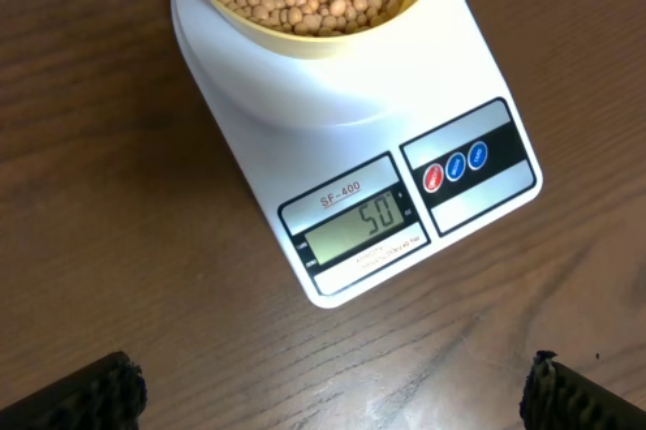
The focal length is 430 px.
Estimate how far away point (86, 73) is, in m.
0.226
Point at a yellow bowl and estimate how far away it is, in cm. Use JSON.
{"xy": [288, 44], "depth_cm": 17.3}
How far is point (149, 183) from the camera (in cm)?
22.9
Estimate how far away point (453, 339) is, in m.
0.249
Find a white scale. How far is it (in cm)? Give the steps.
Pixel: (378, 138)
Edge pixels: (239, 161), (482, 39)
Apparent span = sqrt((482 - 239)**2 + (161 - 39)**2) = 272 px
Actual span ~ 14.9 cm
Distance from the camera = focal length * actual span / apparent span = 430 * 14.9 / 272 = 23.6 cm
